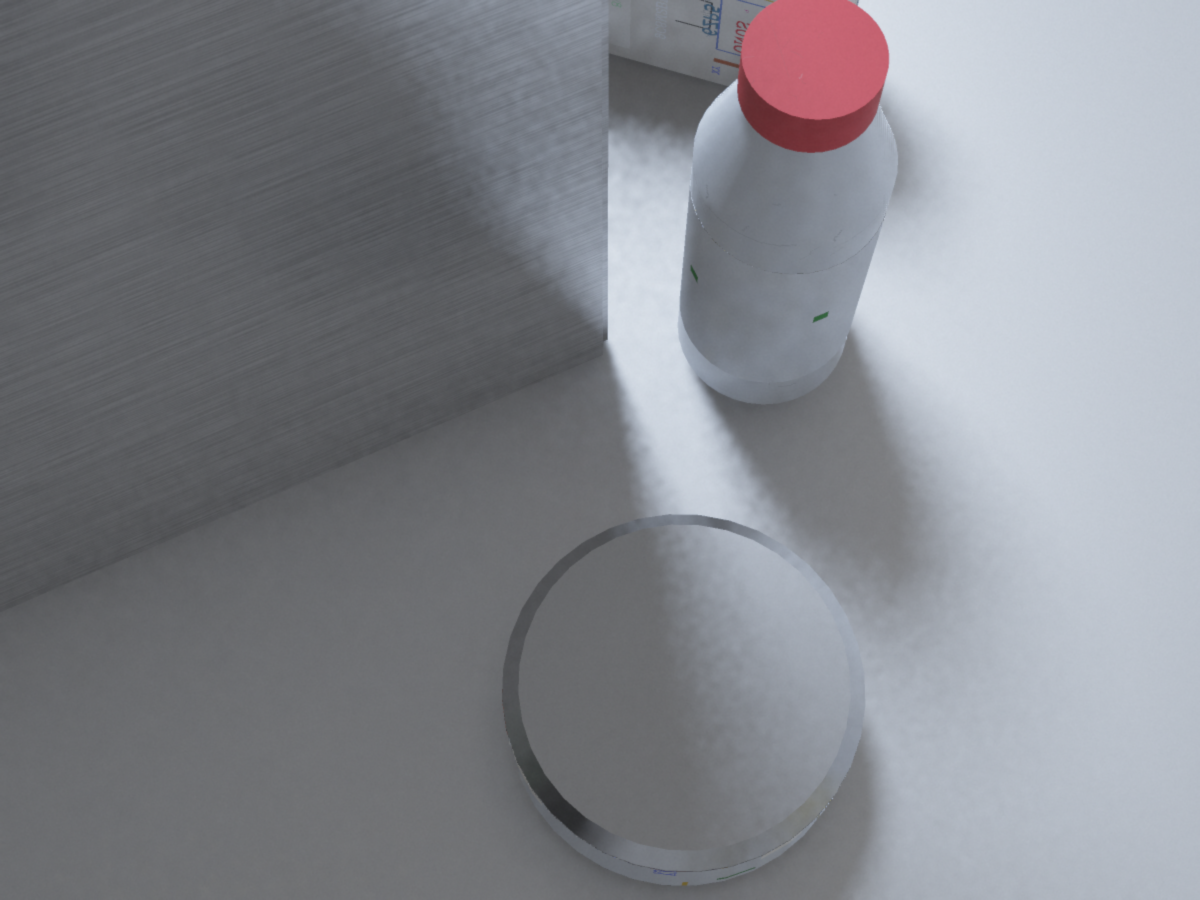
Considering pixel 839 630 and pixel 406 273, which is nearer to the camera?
pixel 406 273

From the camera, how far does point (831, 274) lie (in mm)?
399

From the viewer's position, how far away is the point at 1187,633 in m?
0.45

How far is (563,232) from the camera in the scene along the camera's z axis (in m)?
0.40

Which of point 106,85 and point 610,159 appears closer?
point 106,85

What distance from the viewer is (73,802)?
1.412ft

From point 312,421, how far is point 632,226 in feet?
0.37

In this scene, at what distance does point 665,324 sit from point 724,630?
0.10m

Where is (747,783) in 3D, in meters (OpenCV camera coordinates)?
(0.033, 0.076, 0.397)

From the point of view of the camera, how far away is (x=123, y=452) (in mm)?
399

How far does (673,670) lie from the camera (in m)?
0.41

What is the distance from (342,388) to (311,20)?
142 mm

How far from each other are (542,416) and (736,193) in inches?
4.29

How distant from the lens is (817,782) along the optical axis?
1.301 ft

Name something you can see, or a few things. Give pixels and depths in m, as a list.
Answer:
- bottle (786, 202): 0.374 m

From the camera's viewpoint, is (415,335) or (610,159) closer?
(415,335)

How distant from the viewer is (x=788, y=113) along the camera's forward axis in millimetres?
349

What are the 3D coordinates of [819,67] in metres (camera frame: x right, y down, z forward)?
(0.044, -0.077, 0.353)
